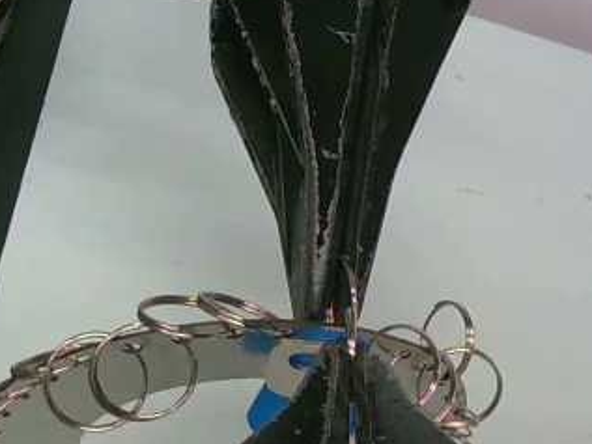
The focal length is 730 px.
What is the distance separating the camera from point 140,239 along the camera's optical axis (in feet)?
1.463

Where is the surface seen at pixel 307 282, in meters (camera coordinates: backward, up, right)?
(-0.165, -0.014, 0.003)

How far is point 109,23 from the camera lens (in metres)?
0.557

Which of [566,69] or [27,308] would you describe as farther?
[566,69]

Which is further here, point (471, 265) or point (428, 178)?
point (428, 178)

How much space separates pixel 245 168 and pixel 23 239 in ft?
0.498

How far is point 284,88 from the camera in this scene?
0.170 m

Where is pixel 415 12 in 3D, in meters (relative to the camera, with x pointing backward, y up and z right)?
(-0.143, 0.041, 0.023)

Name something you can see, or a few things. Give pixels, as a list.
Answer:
- keyring [126,385]

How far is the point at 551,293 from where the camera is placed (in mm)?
523

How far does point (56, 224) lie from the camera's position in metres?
0.436

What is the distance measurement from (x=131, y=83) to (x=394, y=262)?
0.220m

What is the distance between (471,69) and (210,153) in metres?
0.286

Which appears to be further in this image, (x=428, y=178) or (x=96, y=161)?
(x=428, y=178)

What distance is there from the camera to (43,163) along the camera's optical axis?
0.461 metres

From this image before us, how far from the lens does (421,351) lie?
7.22 inches

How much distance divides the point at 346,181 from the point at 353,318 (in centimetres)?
3.0

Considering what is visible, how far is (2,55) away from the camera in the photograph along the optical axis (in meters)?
0.514
